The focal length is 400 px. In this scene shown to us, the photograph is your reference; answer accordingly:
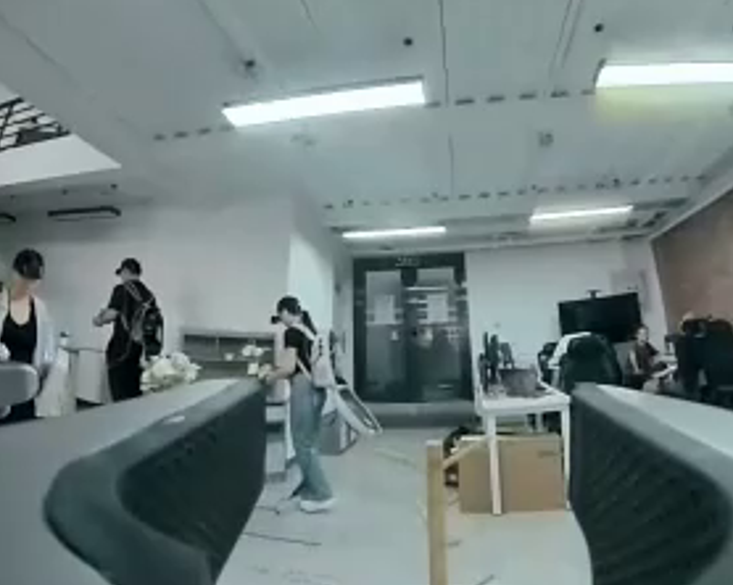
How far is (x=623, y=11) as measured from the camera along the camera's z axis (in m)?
1.602

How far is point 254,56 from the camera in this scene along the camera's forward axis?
86.19 inches

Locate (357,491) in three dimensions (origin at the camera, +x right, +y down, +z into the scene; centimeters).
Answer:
(-9.6, 166.2, 332.4)

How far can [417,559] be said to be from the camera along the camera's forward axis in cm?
214.6

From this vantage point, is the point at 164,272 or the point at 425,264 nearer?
the point at 164,272

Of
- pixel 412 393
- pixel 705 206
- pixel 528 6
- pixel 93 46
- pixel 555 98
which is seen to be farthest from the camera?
pixel 412 393

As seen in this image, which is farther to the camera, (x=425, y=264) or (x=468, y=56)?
(x=425, y=264)

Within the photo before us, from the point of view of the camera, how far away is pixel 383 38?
2.009m

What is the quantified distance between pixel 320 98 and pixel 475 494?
275.1 centimetres

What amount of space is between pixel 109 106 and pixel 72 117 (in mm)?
312

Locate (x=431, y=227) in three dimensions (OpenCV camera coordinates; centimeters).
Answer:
(74.7, -73.7, 455.0)

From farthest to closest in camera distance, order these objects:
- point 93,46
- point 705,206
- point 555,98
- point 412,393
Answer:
1. point 412,393
2. point 705,206
3. point 555,98
4. point 93,46

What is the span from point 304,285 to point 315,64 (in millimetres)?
2698

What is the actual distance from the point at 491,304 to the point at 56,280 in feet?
18.984

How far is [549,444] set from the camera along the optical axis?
258.1 cm

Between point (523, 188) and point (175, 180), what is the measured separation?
3.825m

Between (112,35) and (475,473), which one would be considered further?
(475,473)

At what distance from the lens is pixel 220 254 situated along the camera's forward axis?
4.310 meters

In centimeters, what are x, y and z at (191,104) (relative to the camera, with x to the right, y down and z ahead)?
(-139.0, -137.9, 273.0)

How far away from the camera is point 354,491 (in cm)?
332.9

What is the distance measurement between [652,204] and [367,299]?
13.483 feet

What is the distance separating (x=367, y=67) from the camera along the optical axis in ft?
7.506

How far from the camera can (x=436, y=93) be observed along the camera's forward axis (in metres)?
2.556
